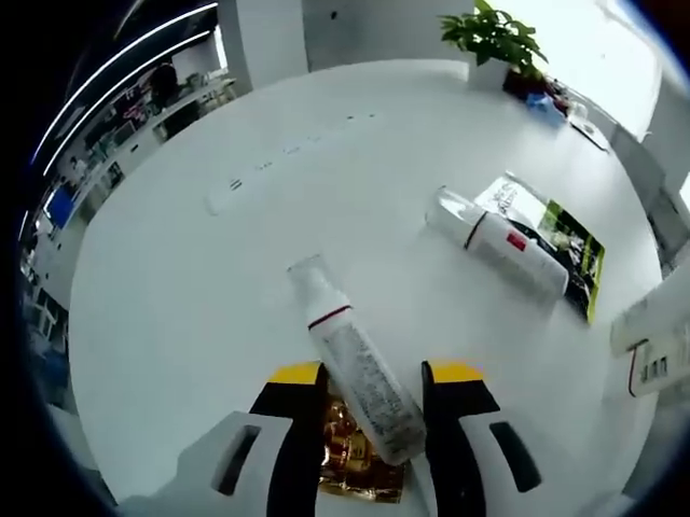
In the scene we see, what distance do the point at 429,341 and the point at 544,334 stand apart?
0.09 m

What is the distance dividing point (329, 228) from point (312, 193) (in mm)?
50

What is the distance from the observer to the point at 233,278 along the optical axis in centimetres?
15.6

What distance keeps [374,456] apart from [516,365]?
105 millimetres

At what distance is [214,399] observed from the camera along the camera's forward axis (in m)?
0.11

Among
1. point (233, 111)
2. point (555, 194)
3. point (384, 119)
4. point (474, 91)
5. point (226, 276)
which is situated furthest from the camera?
point (474, 91)

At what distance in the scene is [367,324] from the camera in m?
0.14

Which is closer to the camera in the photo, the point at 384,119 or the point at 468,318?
the point at 468,318

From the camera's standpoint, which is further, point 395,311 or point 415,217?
point 415,217

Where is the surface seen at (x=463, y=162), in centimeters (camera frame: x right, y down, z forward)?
(11.0, -12.1, 23.0)

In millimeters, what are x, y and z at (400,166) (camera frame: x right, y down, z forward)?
(34, -104, 222)

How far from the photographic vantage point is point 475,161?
233 mm

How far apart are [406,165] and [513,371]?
21.2 centimetres

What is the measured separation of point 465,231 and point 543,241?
0.297 feet

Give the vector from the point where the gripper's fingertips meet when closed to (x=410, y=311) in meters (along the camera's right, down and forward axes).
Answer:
(0.029, -0.021, 0.017)

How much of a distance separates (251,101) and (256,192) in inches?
18.49

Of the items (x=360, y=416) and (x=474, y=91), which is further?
(x=474, y=91)

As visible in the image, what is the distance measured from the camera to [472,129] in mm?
286

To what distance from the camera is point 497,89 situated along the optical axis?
0.53 m

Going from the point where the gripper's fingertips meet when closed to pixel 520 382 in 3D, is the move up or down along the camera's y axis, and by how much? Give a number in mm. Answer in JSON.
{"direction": "down", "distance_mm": 26}

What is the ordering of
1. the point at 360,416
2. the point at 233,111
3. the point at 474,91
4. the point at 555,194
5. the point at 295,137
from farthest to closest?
the point at 474,91
the point at 233,111
the point at 295,137
the point at 555,194
the point at 360,416

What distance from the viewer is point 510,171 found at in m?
0.23

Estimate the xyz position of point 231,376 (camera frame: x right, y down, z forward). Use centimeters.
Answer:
(-9.0, 7.3, 11.7)

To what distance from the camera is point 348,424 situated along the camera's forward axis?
10.3cm

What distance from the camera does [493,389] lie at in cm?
11.2

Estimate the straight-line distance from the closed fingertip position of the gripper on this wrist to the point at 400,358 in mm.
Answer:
22

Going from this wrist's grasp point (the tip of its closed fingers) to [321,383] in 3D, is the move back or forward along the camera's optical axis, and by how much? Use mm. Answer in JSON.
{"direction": "back", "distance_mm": 30}
